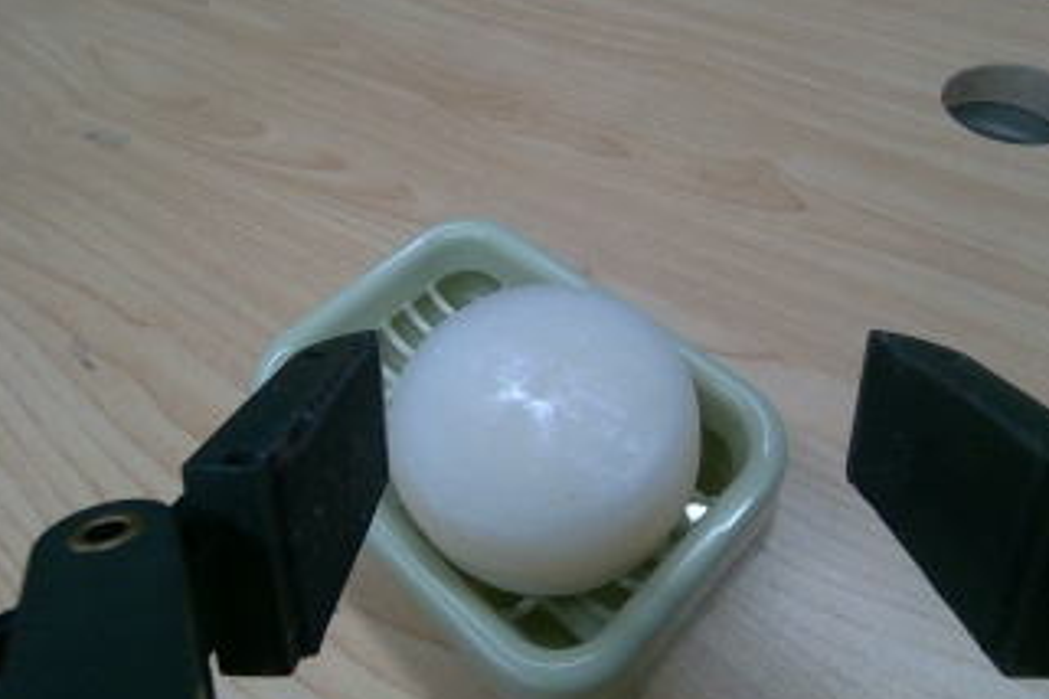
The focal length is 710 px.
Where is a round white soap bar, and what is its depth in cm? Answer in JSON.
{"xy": [544, 429], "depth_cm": 13.8}
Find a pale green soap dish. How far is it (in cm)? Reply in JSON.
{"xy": [563, 651], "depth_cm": 13.5}
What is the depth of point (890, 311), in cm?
21.3
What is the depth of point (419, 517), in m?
0.142
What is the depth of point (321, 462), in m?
0.077
